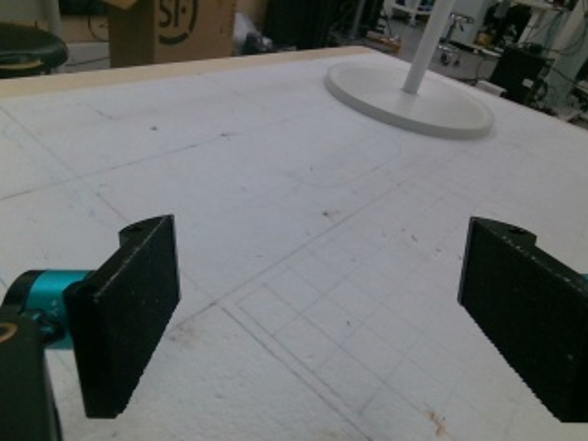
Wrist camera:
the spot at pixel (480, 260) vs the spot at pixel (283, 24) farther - the spot at pixel (283, 24)
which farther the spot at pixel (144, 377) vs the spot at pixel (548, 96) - the spot at pixel (548, 96)
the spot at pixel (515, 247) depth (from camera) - 3.2 inches
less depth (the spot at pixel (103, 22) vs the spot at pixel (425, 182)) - the spot at pixel (425, 182)
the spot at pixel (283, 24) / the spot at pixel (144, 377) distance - 109.6 inches
